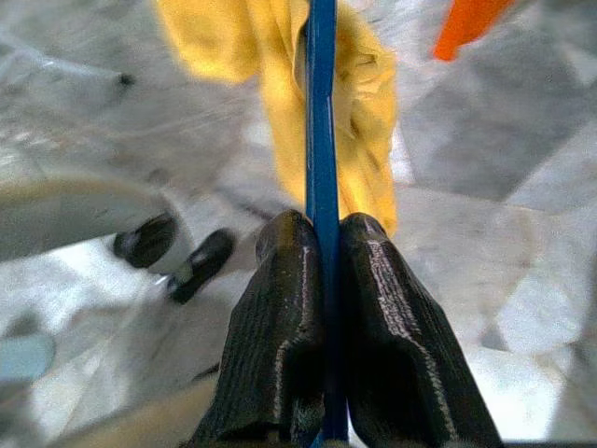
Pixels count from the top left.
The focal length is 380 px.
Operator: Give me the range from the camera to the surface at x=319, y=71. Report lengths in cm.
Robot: 10.8 cm
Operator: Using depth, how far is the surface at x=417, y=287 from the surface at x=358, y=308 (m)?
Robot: 0.011 m
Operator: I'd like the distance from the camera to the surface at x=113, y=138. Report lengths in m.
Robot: 0.896 m
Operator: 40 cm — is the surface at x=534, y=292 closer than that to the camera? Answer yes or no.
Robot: No
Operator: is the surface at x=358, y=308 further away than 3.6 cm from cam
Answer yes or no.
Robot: Yes
